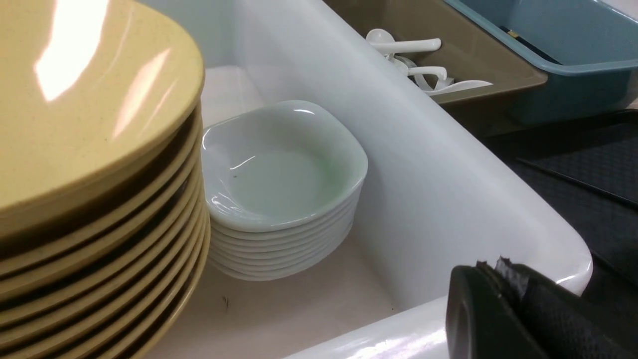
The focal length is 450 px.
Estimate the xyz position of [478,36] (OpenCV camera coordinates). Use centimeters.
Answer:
(18.4, -17.4, 53.0)

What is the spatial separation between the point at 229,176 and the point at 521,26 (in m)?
0.596

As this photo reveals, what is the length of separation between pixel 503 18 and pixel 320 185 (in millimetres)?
554

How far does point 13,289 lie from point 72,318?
33 millimetres

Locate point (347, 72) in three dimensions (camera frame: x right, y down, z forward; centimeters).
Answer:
(2.0, -8.6, 34.5)

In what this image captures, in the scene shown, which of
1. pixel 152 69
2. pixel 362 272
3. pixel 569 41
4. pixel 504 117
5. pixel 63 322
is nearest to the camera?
pixel 63 322

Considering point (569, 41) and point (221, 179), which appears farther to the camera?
point (569, 41)

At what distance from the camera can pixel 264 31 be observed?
48.0 cm

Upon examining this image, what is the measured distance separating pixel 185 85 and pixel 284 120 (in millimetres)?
176

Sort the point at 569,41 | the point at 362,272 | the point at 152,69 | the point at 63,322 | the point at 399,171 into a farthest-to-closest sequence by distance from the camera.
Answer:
the point at 569,41 > the point at 362,272 > the point at 399,171 > the point at 152,69 > the point at 63,322

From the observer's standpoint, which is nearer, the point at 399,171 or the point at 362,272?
the point at 399,171

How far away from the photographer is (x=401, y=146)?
0.303 m

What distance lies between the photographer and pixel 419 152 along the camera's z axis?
287 mm

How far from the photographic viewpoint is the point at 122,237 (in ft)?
0.579

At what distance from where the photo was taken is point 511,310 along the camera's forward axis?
0.092 m

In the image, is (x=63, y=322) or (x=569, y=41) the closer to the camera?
(x=63, y=322)

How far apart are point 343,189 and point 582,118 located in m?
0.417

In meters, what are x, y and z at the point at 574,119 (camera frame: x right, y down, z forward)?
(0.320, -0.082, 0.573)

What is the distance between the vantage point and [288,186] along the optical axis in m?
0.349

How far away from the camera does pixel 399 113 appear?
0.297 meters

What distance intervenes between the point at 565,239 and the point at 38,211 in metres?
0.218

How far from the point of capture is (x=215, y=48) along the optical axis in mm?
572

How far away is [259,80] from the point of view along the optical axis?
53.3cm
